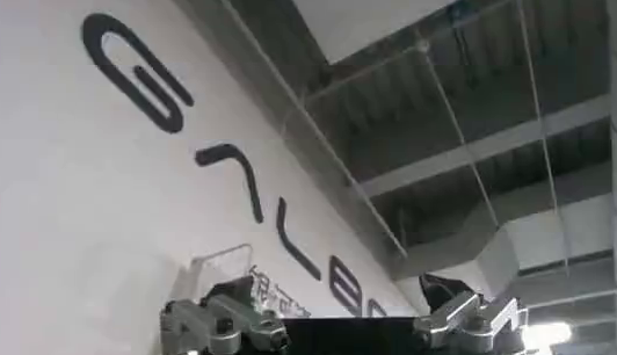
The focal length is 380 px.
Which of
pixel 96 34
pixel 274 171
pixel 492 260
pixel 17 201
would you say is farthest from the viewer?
pixel 492 260

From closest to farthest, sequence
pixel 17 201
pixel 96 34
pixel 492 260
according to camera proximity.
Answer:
pixel 17 201
pixel 96 34
pixel 492 260

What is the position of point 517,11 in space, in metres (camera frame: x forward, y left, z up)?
(1.951, -1.084, 0.859)

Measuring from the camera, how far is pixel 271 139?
6.122 ft

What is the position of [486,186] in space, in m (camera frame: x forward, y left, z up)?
(2.681, -1.272, -0.063)

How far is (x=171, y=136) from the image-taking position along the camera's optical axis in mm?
1298

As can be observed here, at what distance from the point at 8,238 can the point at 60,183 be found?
0.178 meters

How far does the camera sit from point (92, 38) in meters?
1.145

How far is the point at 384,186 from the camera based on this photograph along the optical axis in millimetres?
2434

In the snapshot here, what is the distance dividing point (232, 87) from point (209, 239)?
2.450ft

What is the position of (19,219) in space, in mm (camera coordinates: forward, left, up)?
(817, 640, -94)

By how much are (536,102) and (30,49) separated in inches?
88.30

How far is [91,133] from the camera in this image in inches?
40.98

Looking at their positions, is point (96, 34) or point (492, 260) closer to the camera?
point (96, 34)

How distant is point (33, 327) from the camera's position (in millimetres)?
774

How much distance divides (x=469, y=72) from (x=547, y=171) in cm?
93.8

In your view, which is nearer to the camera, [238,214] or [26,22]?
[26,22]

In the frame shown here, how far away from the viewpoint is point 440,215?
287.2 centimetres

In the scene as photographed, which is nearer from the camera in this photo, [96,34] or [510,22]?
[96,34]

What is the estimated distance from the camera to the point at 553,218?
2.492 m

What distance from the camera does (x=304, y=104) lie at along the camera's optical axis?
219.0cm

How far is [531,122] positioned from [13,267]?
227.1cm

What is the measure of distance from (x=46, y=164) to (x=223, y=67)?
0.950 metres
